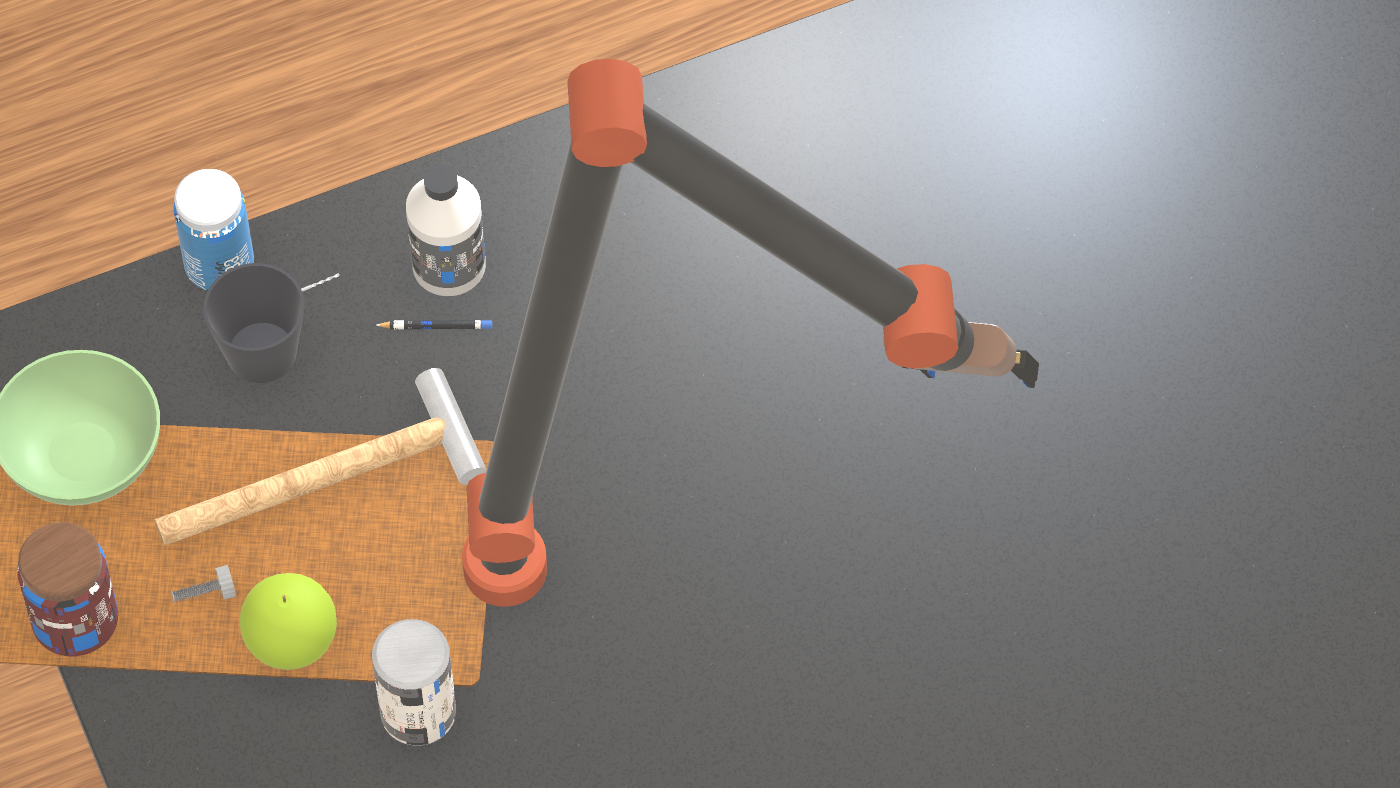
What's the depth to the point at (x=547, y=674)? ~4.35 m
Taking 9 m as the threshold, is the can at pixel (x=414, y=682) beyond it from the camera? No
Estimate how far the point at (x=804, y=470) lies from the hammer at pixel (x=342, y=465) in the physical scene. ~0.41 m
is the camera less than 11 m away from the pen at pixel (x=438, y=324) Yes
